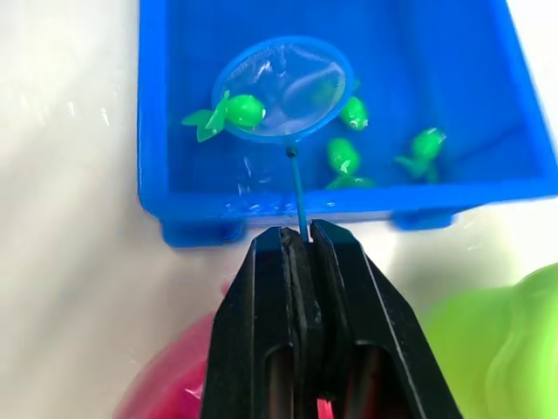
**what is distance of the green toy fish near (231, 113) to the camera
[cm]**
17.3cm.

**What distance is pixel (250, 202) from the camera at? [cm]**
Maybe 16.7cm.

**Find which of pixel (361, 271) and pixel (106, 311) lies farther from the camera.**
Pixel (106, 311) is deeper.

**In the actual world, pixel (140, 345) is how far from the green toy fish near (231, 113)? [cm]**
Estimated: 13.8cm.

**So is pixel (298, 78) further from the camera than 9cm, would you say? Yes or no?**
yes

